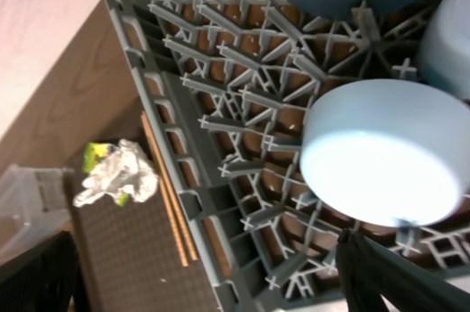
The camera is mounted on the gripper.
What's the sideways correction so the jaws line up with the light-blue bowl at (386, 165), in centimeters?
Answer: Right 11.5 cm.
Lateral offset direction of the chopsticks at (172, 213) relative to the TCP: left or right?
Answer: Left.
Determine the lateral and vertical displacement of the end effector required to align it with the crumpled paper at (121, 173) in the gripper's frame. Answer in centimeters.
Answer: Left 12.3 cm, down 14.7 cm.
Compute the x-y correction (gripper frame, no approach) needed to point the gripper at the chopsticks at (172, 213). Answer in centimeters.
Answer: Left 4.4 cm, down 19.2 cm.
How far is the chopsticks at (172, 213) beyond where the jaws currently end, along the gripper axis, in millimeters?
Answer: 279 mm.
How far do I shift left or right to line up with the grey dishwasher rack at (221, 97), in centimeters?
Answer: Right 2.4 cm.
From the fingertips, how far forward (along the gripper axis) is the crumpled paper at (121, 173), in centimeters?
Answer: 31.9 cm.
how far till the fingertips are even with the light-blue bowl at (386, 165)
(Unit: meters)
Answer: 0.088 m.
